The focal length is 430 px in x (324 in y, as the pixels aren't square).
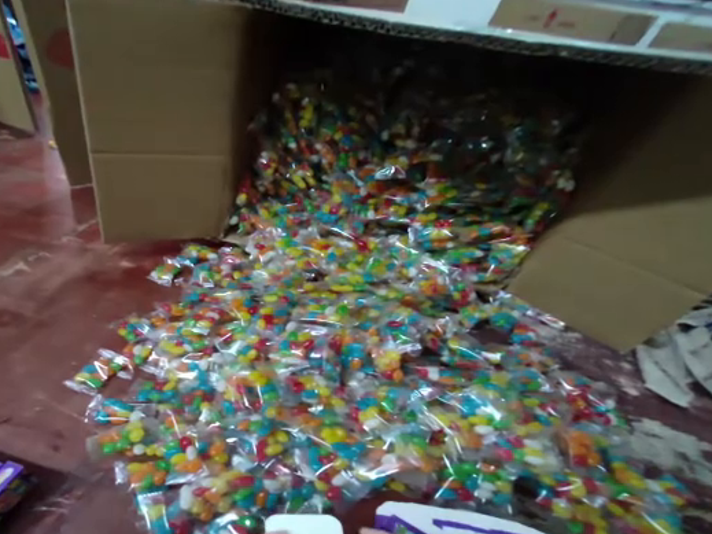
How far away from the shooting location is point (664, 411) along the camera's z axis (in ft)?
1.833

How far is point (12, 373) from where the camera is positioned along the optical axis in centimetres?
35.4

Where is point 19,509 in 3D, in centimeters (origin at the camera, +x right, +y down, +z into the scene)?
(-25.9, 24.7, 24.2)

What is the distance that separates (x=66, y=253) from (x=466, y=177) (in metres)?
0.547

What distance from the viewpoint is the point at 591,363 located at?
60.9cm

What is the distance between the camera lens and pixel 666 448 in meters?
0.506

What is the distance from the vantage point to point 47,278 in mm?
497

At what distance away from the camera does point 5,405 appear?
1.041 ft

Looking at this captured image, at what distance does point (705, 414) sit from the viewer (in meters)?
0.573

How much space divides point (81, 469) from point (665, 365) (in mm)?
700

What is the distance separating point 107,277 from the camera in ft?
1.724

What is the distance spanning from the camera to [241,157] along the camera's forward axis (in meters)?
0.581

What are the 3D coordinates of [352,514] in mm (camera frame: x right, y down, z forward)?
(-1, 271, 319)

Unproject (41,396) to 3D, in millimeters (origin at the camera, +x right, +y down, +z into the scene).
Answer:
(-304, 162, 338)
